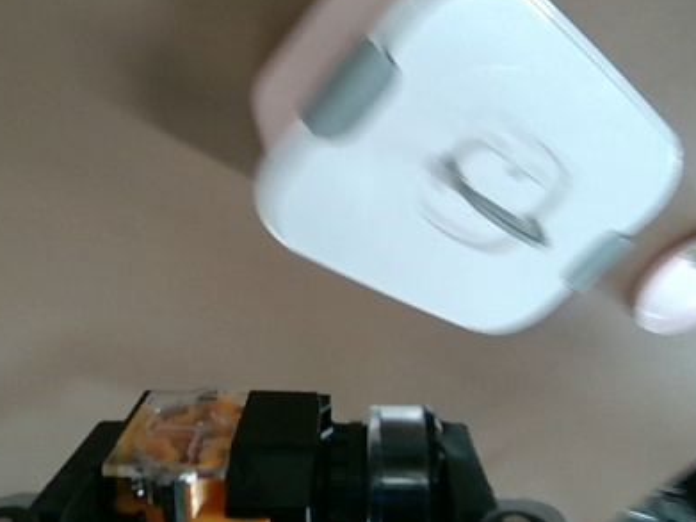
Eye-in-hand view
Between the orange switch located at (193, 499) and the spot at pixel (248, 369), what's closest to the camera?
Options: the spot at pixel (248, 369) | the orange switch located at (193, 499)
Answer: the orange switch located at (193, 499)
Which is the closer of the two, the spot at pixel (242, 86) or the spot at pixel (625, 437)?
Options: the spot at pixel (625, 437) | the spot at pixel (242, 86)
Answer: the spot at pixel (242, 86)
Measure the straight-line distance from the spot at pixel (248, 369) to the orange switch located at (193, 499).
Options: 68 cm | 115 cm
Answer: 68 cm
